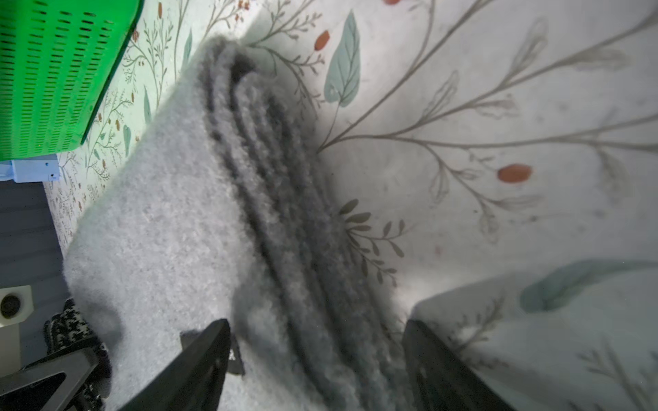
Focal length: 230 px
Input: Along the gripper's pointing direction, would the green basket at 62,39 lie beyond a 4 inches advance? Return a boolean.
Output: true
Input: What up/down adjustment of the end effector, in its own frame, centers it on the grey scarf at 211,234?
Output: The TCP, moving up or down in the end effector's frame to center on the grey scarf at 211,234, needs to go 3.3 centimetres up.
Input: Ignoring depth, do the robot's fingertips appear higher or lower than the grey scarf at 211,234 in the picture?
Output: The robot's fingertips are lower in the picture.
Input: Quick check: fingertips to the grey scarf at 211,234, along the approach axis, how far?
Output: Moving straight along its axis, the tool tip reaches the level of the grey scarf at 211,234 after 1.8 centimetres.
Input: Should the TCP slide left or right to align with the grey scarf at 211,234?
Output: Relative to the gripper, the grey scarf at 211,234 is on the left.
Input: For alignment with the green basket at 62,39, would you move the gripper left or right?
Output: In the photo, the green basket at 62,39 is found to the left of the gripper.
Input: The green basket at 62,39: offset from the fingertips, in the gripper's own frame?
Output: In the end effector's frame, the offset from the fingertips to the green basket at 62,39 is 19.7 centimetres to the left, 11.3 centimetres up and 14.2 centimetres forward.
